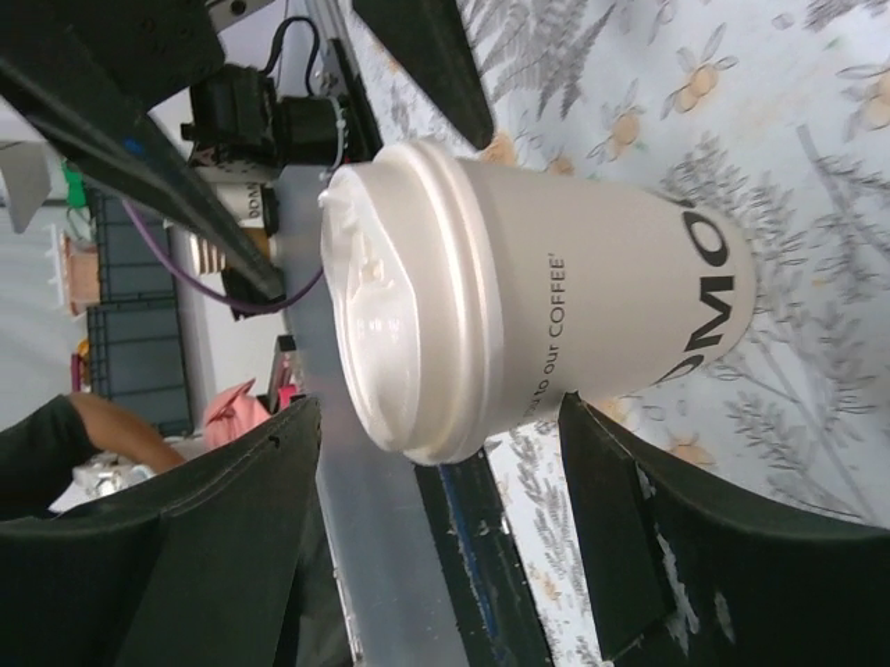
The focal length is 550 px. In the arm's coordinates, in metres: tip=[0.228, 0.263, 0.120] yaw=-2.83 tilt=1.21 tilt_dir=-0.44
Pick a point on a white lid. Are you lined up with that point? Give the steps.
White lid: at (403, 281)
Going straight down, the gripper lands at: (440, 409)
Error right in the image ≈ 0.016 m, ignoring height (the point only appears left of the landing spot because of the viewpoint)
Error up in the image ≈ 0.037 m
Image right, in the arm's axes = (cos(yaw), sin(yaw)) = (cos(-2.83), sin(-2.83)) = (-0.952, -0.307)
Image up, in the arm's axes = (-sin(yaw), cos(yaw)) = (0.307, -0.952)
Move = error right × image right + error up × image up = 0.016 × (-0.952, -0.307) + 0.037 × (0.307, -0.952) = (-0.004, -0.040) m
Target = tip + move = (0.228, 0.263) + (-0.004, -0.040) = (0.224, 0.223) m
Length of the move = √((-0.004)² + (-0.040)²) = 0.040 m
Lined up (within 0.02 m)? 0.040 ≥ 0.02, so no
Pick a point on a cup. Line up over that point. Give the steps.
Cup: at (495, 291)
Going straight down, the gripper lands at: (440, 409)
Error right in the image ≈ 0.025 m
Error up in the image ≈ 0.035 m
Image right, in the arm's axes = (cos(yaw), sin(yaw)) = (cos(-2.83), sin(-2.83)) = (-0.952, -0.307)
Image up, in the arm's axes = (-sin(yaw), cos(yaw)) = (0.307, -0.952)
Move = error right × image right + error up × image up = 0.025 × (-0.952, -0.307) + 0.035 × (0.307, -0.952) = (-0.013, -0.041) m
Target = tip + move = (0.228, 0.263) + (-0.013, -0.041) = (0.215, 0.222) m
Length of the move = √((-0.013)² + (-0.041)²) = 0.043 m
Lined up before the move (within 0.02 m)? 0.043 ≥ 0.02, so no
